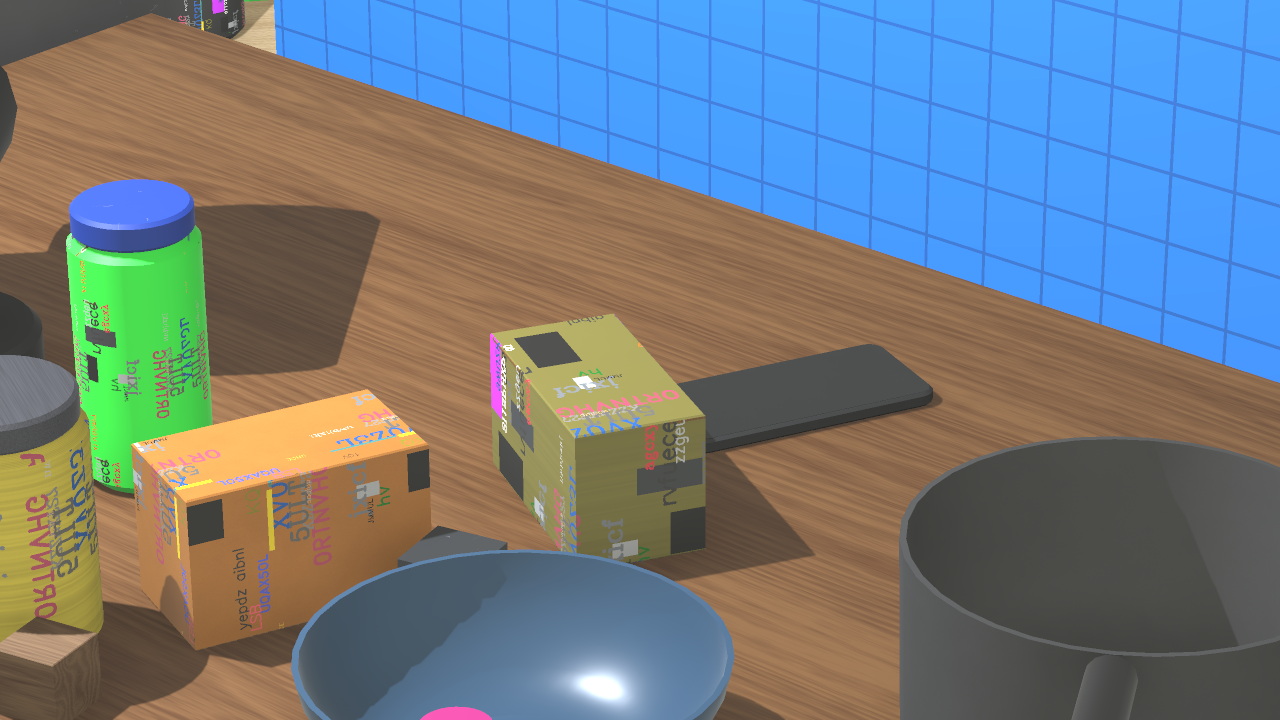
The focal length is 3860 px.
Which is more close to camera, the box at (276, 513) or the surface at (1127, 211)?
The box at (276, 513).
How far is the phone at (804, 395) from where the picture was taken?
Around 2.02 m.
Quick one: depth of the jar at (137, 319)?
Around 1.89 m.
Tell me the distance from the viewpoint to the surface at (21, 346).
Around 2.02 m.
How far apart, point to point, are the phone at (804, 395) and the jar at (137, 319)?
Around 0.36 m.
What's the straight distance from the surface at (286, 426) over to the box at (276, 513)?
Around 0.06 m.
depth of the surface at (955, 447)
Around 1.98 m.
